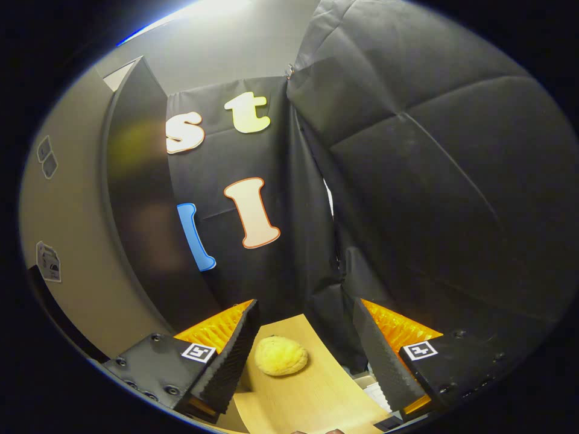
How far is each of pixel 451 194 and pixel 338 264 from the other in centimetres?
61.4

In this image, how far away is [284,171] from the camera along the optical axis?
30.36 inches

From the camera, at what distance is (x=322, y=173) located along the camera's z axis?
66.2 cm

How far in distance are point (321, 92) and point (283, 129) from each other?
0.325 metres

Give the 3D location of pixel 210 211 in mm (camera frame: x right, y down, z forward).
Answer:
(-307, -24, 710)

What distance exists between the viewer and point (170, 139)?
2.045 ft

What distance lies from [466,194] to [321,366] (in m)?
0.643

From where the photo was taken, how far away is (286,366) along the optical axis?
15.81 inches

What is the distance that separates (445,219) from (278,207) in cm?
61.3

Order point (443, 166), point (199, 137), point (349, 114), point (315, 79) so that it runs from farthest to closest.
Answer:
point (199, 137) → point (315, 79) → point (349, 114) → point (443, 166)

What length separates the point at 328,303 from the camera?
785 mm

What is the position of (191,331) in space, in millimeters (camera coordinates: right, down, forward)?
(-61, 76, 86)

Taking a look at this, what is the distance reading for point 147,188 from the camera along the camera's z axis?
12.72 inches

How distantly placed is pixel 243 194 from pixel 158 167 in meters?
0.381

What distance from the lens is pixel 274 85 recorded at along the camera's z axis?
74.5 cm

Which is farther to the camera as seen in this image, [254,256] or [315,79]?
[254,256]

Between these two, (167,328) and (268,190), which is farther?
(268,190)

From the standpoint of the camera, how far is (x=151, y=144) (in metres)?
0.348

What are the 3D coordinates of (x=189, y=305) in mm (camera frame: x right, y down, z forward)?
(-232, 225, 355)

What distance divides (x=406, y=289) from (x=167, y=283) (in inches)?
22.16

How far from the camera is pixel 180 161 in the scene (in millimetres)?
665

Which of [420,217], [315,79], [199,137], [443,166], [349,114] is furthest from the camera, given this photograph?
[199,137]

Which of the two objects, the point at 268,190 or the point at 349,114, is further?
the point at 268,190
